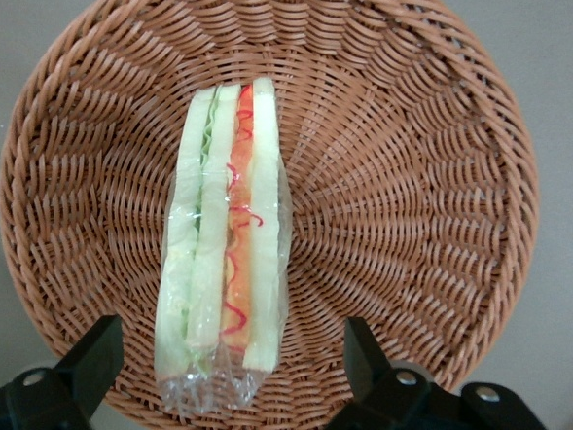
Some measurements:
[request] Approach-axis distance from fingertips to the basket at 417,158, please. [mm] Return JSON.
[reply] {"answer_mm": 84}
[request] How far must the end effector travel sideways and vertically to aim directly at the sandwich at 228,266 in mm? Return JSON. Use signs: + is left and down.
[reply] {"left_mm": 2, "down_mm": -28}
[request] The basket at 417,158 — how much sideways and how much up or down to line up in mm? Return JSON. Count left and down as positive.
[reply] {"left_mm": -109, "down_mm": -67}
